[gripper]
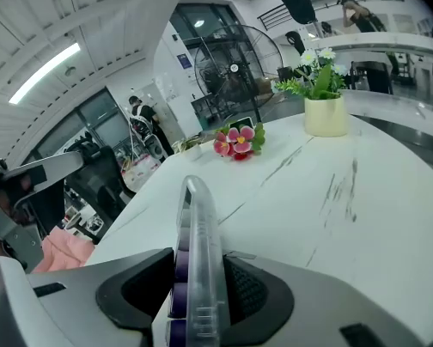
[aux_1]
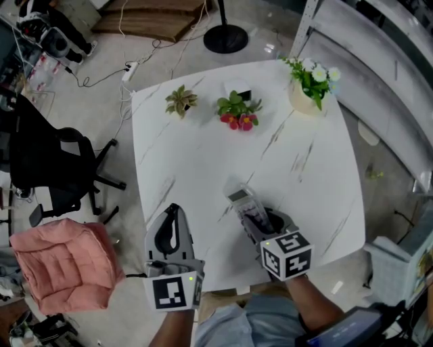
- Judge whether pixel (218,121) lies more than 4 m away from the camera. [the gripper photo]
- No
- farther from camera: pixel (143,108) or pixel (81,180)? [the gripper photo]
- Pixel (143,108)
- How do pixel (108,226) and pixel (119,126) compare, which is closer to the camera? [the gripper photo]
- Pixel (108,226)
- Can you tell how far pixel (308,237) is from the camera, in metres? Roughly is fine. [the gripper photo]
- 0.1 m
